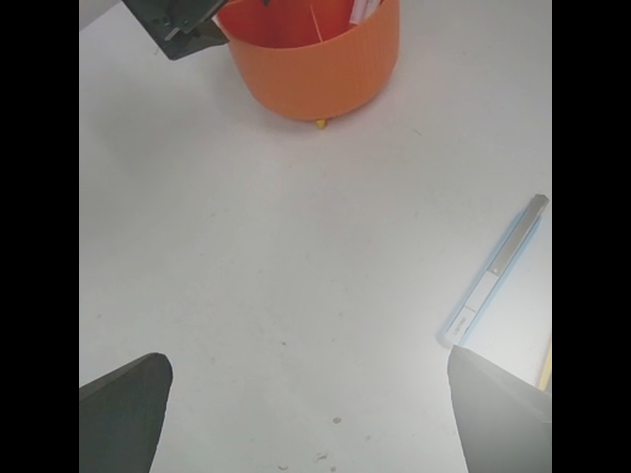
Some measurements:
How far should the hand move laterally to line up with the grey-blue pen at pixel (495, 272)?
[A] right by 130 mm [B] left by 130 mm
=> A
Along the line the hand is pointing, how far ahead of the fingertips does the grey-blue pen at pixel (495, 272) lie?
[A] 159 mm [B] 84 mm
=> A
